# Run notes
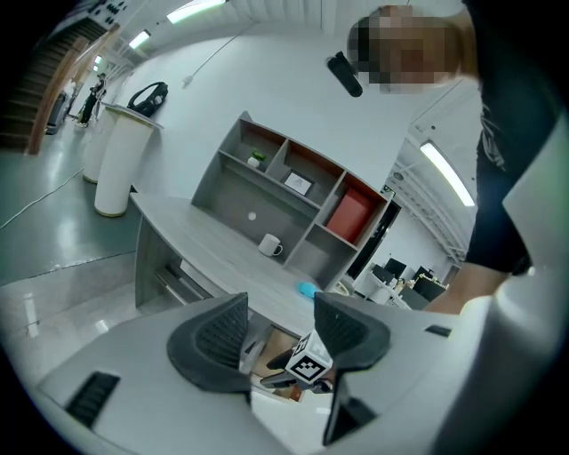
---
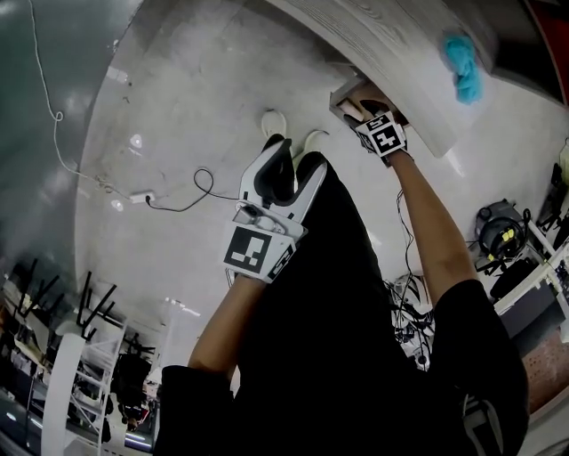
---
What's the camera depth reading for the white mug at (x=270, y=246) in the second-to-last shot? Around 661 millimetres.
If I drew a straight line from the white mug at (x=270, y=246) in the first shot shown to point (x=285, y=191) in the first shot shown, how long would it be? Around 294 millimetres.
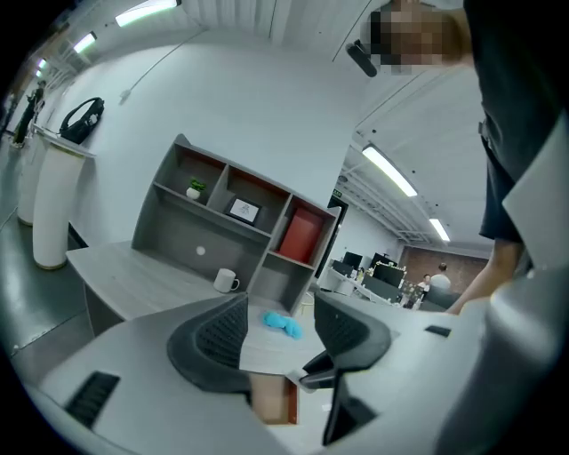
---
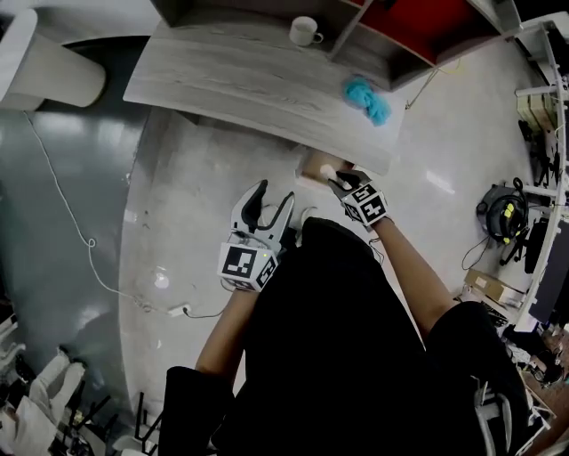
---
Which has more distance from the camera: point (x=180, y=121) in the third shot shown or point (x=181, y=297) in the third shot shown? Point (x=180, y=121) in the third shot shown.
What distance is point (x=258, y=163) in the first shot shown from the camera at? Around 644 millimetres.
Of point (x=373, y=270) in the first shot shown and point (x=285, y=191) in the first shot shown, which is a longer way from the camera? Point (x=373, y=270) in the first shot shown.
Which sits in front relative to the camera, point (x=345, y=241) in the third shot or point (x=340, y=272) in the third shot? Point (x=340, y=272) in the third shot.
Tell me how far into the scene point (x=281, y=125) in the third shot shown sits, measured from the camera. Around 696 millimetres.
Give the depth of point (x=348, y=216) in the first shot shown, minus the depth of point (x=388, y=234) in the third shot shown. -3444 millimetres.
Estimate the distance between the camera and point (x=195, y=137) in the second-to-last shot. Around 594 millimetres.
